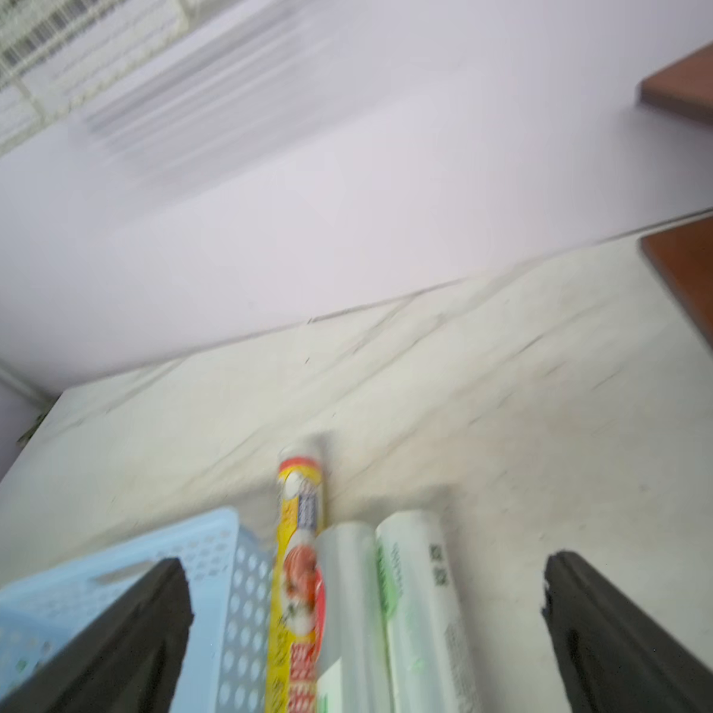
Prompt: how much to move the arm left or right and up or down so it lines up with the outer white roll seen at x=429, y=652
[cm]
Response: right by 3.9, down by 17.9

Prompt: how far forward must the claw go to be level with the outer white roll seen at x=429, y=652
[cm]
Response: 8.1

